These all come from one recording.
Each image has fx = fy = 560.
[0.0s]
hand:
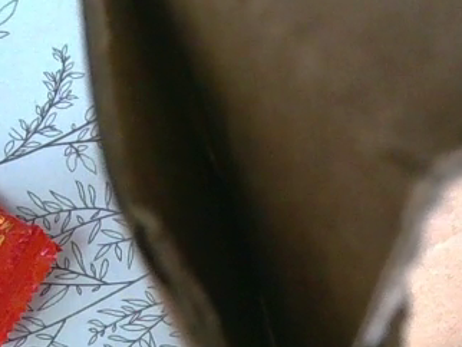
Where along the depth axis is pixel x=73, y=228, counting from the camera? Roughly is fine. ~0.16 meters
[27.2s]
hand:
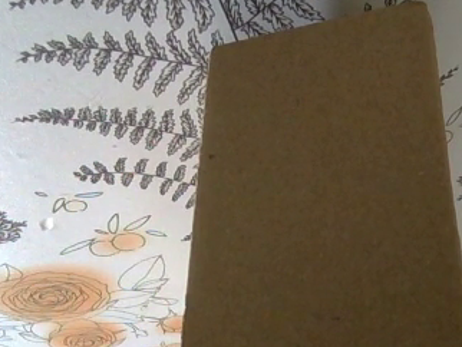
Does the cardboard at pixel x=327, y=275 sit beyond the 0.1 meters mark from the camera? no
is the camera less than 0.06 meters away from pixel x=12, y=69 no
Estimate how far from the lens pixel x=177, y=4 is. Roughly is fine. ~0.11 meters
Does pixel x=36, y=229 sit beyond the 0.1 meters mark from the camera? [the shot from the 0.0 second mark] yes
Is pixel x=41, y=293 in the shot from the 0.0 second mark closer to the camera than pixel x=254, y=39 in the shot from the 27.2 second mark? no
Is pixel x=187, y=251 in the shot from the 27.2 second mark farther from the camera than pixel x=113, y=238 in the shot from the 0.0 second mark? yes
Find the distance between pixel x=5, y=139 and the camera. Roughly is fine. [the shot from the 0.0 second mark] ~0.16 meters
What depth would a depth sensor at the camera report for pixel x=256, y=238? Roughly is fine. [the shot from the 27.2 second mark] ~0.08 meters
